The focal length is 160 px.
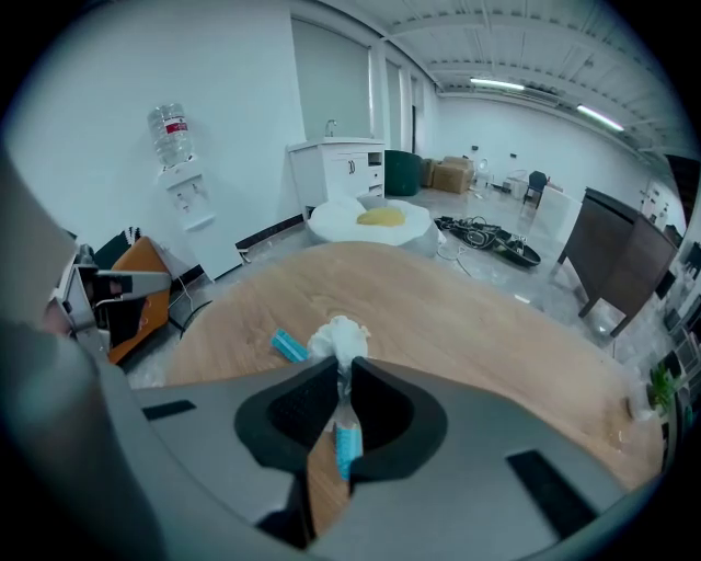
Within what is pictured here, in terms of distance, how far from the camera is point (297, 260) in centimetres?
33.7

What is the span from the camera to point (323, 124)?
54.97 inches

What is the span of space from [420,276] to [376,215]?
0.91 meters

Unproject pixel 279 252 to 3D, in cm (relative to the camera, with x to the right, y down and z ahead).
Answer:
(-55.4, -19.6, 128.7)

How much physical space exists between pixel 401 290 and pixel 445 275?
9.2 cm

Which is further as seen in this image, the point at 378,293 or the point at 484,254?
the point at 484,254

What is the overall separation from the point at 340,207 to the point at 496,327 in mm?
1305

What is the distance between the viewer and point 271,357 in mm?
178

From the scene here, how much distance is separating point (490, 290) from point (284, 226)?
1766 millimetres

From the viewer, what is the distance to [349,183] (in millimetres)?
1465

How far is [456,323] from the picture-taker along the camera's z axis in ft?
0.62

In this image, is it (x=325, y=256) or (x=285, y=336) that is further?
(x=325, y=256)

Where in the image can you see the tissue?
[340,342]

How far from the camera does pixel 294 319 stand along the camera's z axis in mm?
222

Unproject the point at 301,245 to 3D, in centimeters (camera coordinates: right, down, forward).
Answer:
(-38.2, -25.5, 133.5)

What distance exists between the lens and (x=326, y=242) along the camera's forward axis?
905 mm

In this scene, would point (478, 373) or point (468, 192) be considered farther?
point (468, 192)

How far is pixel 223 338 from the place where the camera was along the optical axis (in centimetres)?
20.0
